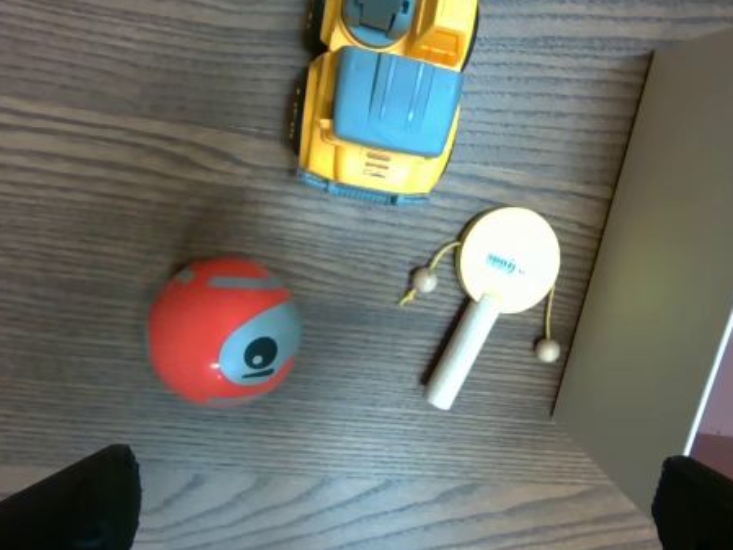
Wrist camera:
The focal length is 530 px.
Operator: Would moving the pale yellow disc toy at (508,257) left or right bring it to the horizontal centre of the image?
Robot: Left.
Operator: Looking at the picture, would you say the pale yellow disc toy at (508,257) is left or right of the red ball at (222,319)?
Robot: Right.
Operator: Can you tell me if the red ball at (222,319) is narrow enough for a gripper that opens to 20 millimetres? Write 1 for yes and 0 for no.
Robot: 0
